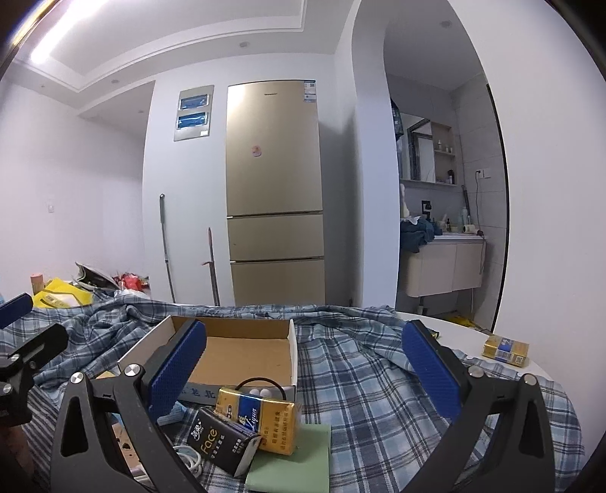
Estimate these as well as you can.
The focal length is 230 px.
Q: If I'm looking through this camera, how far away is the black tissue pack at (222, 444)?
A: Somewhere near 14 cm.
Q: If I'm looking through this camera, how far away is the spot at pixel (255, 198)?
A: Somewhere near 121 cm.
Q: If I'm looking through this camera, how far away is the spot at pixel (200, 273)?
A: Somewhere near 175 cm.
